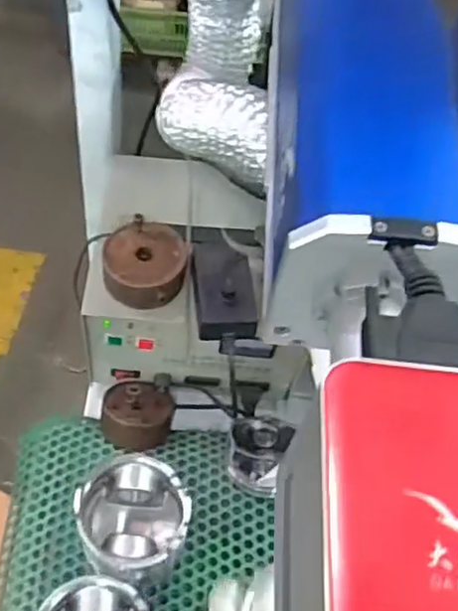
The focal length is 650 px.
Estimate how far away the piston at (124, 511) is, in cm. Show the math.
Endpoints: (131, 453), (131, 584)
True span ≈ 11.3 cm
Span in the image = 584 - 453 = 131 px
Distance from the camera = focal length * true span / span in the image = 650 * 11.3 / 131 = 56.1 cm
